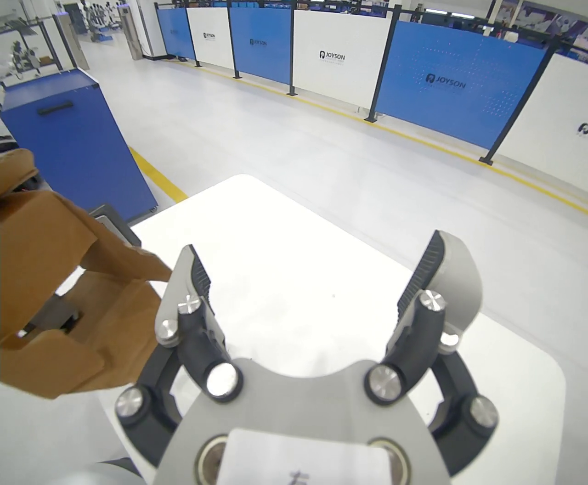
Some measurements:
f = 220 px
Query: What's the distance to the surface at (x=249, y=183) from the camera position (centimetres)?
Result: 75.4 centimetres
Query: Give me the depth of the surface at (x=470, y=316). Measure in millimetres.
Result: 73 millimetres
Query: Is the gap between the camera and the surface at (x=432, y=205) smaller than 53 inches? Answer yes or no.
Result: no
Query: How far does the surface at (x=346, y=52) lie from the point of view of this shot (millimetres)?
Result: 2864 millimetres
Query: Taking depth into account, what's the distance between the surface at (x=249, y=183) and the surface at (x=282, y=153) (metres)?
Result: 1.666 metres
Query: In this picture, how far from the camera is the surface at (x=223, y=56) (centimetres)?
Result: 423.8 centimetres
